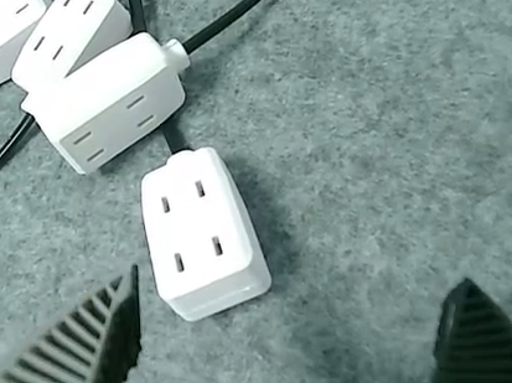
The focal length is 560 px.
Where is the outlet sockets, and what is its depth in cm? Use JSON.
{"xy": [202, 231], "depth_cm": 15.4}
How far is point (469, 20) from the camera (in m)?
0.17
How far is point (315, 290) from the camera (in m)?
0.16
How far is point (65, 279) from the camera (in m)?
0.19
